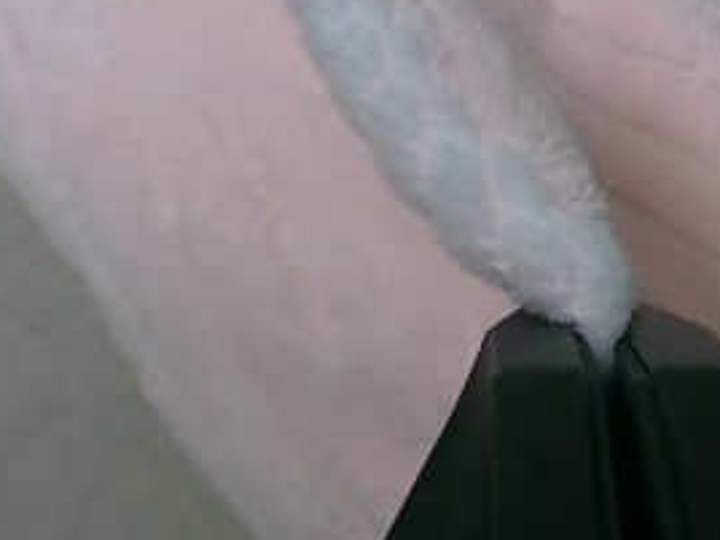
Pixel <447, 439> sits 7.6 centimetres from the camera.
Measured from the camera, pixel <17, 409> is 19.3 centimetres away.
The 3D distance between pixel <681, 108> and pixel <17, 409> comes to 12.4 centimetres.
The distance separating pixel <584, 377> and pixel <627, 420> is roughly 0.4 centimetres.
Pixel <627, 420> appears at a camera distance of 7.4 centimetres.
